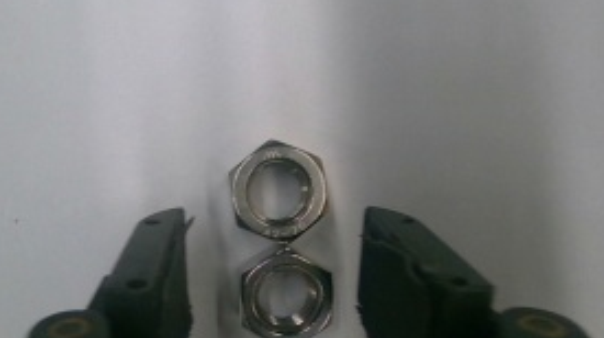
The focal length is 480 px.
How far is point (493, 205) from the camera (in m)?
0.117
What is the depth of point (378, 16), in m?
0.115
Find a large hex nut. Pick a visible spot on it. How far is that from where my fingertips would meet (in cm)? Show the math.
Where the fingertips would meet: pixel (269, 242), depth: about 11.2 cm
Large hex nut: pixel (275, 154), depth: about 11.0 cm
Ahead = object depth - fingertip depth = 11.0 - 11.2 = -0.2 cm
Right of the fingertips: about 0.1 cm
Down from the fingertips: about -2.0 cm
Total distance = sqrt(ahead^2 + right^2 + down^2) = sqrt((-0.2)^2 + 0.1^2 + (-2.0)^2) = 2.0 cm
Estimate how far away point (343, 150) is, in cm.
11.6
